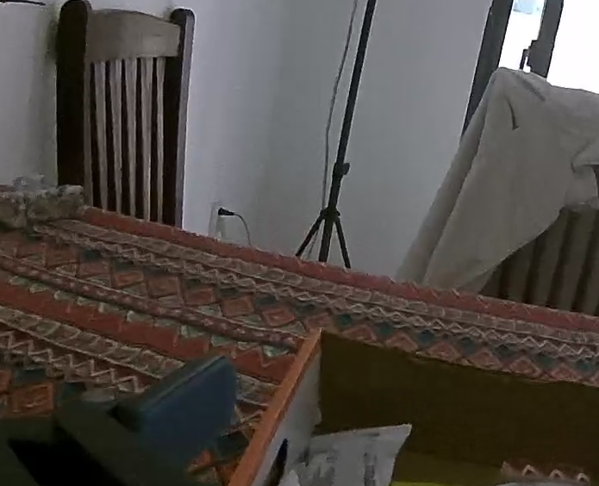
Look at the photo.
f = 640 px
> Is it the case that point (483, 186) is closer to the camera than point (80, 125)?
no
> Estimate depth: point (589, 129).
1.081 m
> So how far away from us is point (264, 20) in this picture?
1.633 m
